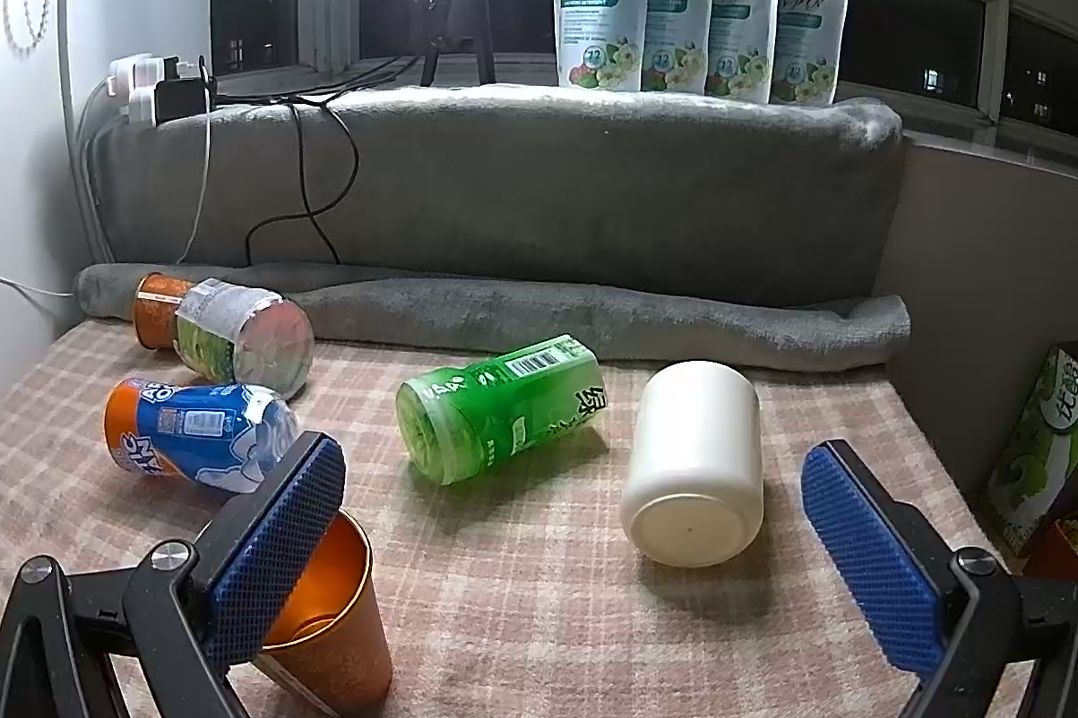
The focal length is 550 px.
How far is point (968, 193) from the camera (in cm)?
40.5
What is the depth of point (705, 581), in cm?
24.4
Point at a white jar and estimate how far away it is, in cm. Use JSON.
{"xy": [693, 503], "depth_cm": 22.8}
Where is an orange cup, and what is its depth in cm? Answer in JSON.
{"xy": [324, 649], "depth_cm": 14.0}
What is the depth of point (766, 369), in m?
0.420
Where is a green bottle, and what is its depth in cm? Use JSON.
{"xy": [459, 419], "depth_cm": 28.2}
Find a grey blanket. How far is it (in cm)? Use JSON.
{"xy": [375, 305], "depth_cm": 43.6}
